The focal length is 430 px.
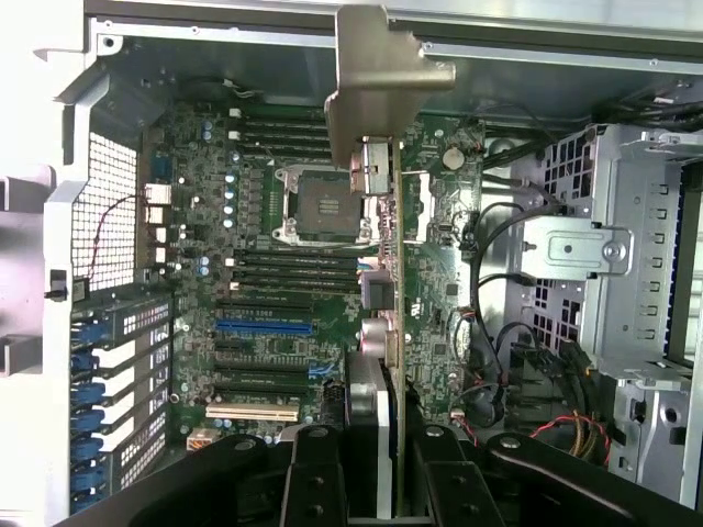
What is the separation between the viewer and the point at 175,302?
1.335 feet

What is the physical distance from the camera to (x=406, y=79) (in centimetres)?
9.4

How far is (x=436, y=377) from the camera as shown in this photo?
415 mm

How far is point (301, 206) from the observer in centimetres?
40.0

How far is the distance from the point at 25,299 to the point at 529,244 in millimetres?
465

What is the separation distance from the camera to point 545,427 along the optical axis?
31.7 cm

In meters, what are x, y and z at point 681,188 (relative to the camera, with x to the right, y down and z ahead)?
(0.253, -0.061, 0.327)

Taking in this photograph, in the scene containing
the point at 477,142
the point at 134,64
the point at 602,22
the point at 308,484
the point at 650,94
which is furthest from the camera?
the point at 477,142

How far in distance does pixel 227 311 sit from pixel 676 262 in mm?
377

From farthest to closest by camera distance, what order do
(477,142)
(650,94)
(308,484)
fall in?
(477,142) > (650,94) > (308,484)

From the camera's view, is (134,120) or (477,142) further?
(477,142)

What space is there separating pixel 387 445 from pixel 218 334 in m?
0.326

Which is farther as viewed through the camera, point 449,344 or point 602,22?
point 449,344

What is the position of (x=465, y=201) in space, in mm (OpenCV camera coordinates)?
(107, -63, 404)

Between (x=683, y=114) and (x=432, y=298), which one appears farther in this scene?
(x=432, y=298)

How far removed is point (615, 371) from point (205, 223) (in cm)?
35.7

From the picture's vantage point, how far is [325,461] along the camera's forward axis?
92 mm

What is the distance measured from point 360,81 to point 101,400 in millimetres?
302

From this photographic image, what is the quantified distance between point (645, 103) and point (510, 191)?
0.129 m

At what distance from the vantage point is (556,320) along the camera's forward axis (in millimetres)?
377

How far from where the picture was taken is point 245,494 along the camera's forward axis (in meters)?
0.095

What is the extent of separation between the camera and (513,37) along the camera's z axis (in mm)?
251

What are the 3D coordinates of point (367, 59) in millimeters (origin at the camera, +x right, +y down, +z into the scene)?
(4, -46, 95)
